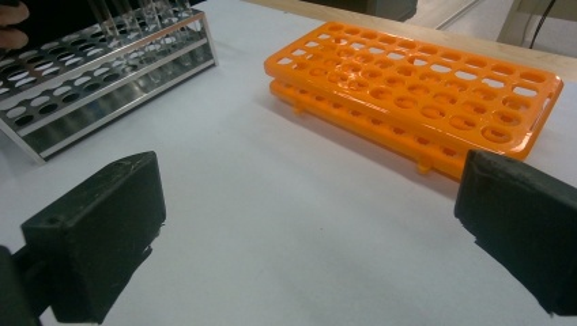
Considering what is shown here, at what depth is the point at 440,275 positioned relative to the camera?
19.1 centimetres

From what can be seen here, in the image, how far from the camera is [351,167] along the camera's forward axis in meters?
0.263

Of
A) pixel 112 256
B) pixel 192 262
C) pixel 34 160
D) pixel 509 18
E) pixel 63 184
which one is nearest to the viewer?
pixel 112 256

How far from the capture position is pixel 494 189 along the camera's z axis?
72 millimetres

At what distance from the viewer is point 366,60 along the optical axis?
0.986 ft

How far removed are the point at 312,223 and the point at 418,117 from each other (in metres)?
0.115

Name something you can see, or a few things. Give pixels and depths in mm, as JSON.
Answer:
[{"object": "orange rack", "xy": [415, 87], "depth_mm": 256}]

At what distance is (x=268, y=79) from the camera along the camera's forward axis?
0.379 m

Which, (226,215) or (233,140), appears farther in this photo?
(233,140)

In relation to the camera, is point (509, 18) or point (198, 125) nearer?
point (198, 125)

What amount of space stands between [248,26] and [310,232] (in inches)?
16.14

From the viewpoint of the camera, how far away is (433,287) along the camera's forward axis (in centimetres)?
18.6

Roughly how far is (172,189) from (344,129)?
0.174 meters

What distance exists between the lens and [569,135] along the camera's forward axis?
263mm

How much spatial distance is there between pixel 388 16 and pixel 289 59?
1.674 m

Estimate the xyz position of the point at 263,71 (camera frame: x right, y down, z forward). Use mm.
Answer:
(-33, -122, 395)

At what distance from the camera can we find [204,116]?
33.8cm

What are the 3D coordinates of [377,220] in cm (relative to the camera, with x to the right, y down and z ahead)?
(6.7, 4.4, 22.3)
